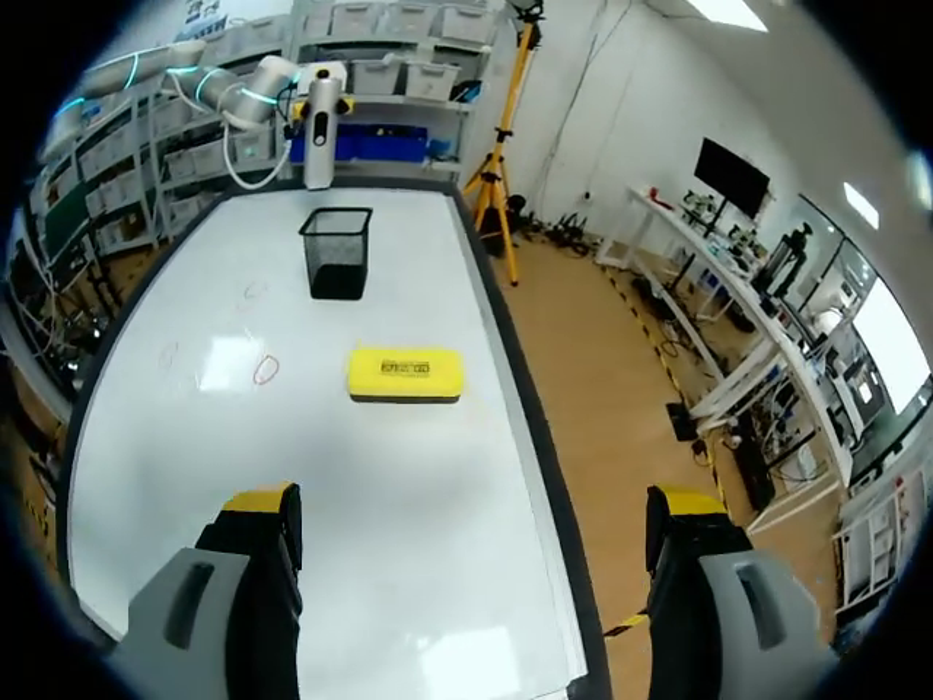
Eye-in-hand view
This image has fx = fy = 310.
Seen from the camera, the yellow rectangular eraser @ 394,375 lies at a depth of 27.6 cm.
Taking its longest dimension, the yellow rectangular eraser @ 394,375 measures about 10.7 cm.
